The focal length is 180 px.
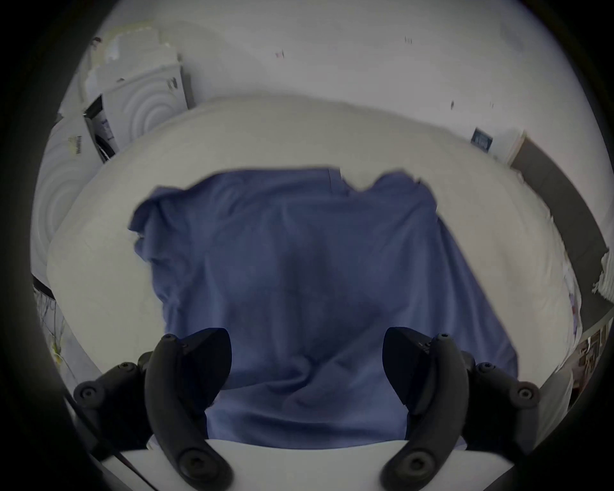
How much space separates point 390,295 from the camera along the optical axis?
165 millimetres

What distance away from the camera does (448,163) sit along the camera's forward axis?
14.44 inches

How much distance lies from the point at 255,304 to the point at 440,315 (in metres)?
0.19

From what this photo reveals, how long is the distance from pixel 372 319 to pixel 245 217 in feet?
0.57

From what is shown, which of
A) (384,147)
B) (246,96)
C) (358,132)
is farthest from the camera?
(246,96)

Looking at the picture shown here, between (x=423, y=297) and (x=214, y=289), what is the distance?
0.700 ft

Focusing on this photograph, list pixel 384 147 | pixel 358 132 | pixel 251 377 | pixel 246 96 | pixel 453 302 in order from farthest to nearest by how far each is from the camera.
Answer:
pixel 246 96
pixel 358 132
pixel 384 147
pixel 453 302
pixel 251 377

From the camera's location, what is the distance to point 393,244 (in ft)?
0.64

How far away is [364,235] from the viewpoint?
200 mm

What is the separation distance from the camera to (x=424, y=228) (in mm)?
208

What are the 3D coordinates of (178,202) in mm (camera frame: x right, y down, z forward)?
(-177, -60, 205)

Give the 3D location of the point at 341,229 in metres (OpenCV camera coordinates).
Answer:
(0.039, -0.019, 0.203)

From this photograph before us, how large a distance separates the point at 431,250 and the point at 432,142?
52.3 centimetres

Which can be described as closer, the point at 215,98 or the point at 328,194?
the point at 328,194

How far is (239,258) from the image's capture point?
17.5cm

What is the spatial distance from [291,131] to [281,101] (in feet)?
1.31

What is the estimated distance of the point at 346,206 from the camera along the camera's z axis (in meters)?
0.22

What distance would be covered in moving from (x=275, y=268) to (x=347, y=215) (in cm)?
10.5

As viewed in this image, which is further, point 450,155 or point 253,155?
point 450,155

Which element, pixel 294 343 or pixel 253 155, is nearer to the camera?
pixel 294 343

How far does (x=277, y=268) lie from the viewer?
0.17 meters

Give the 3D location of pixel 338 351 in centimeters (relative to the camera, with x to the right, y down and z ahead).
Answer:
(2.6, 9.0, 13.7)

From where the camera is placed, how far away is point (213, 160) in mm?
288
